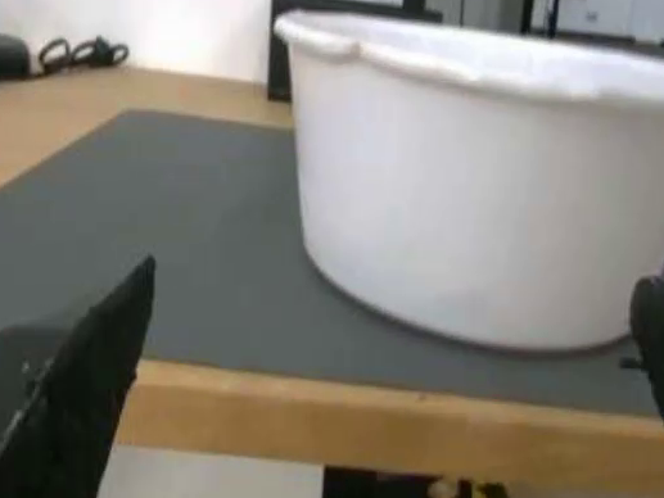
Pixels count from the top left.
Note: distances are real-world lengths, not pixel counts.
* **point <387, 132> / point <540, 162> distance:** 0.064 m.
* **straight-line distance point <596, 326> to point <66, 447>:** 0.269 m.
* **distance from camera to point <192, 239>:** 0.377 m.
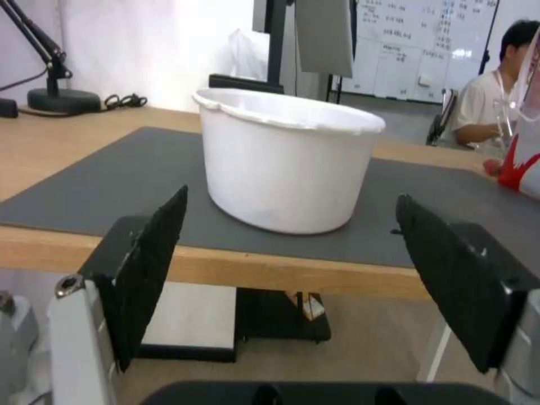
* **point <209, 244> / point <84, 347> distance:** 0.218 m.
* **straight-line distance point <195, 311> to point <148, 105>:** 0.602 m.
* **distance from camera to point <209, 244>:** 0.279 m.
